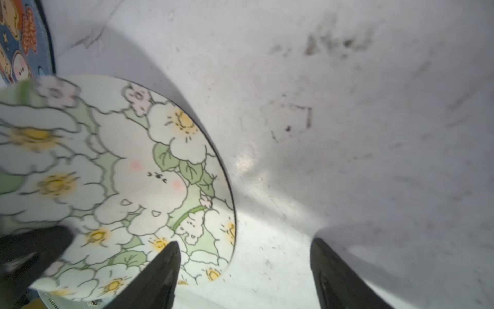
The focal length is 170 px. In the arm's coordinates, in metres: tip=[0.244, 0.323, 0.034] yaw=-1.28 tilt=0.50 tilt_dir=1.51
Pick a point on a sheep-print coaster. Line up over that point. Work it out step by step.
Sheep-print coaster: pixel (110, 166)
Spot straight below the gripper: (258, 228)
Gap right in the image ≈ -0.093 m
Gap up in the image ≈ 0.033 m
Image right, in the arm's axes = (cos(yaw), sin(yaw)) = (cos(-1.28), sin(-1.28)) = (0.287, -0.958)
Image up, in the arm's axes = (-sin(yaw), cos(yaw)) = (0.958, 0.287)
Move = gap right · image right + gap up · image up = -0.093 · (0.287, -0.958) + 0.033 · (0.958, 0.287) = (0.005, 0.099) m
New position = tip + move = (0.244, 0.323) + (0.005, 0.099) = (0.249, 0.422) m
Distance to move = √(0.005² + 0.099²) = 0.099 m
Lined up before the move (within 0.02 m)? 0.099 ≥ 0.02, so no
